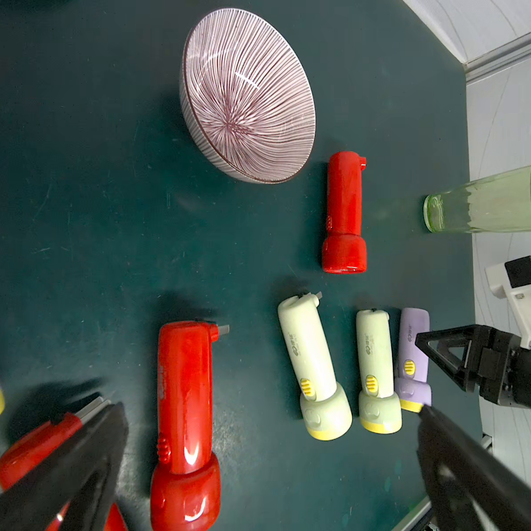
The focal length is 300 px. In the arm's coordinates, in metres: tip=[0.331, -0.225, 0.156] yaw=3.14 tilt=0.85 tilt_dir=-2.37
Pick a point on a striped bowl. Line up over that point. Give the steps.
Striped bowl: pixel (246, 96)
Going straight down, the gripper lands at: (142, 348)
Error right in the image ≈ 0.070 m
Error up in the image ≈ 0.187 m
Image right, in the arm's axes = (cos(yaw), sin(yaw)) = (cos(3.14), sin(3.14)) = (-1.000, 0.002)
Image up, in the arm's axes = (-sin(yaw), cos(yaw)) = (-0.002, -1.000)
Move = error right × image right + error up × image up = 0.070 × (-1.000, 0.002) + 0.187 × (-0.002, -1.000) = (-0.070, -0.187) m
Target = tip + move = (0.331, -0.225) + (-0.070, -0.187) = (0.261, -0.412) m
Distance to move = √((-0.070)² + (-0.187)²) = 0.200 m
Already lined up (within 0.02 m)? 0.200 ≥ 0.02, so no
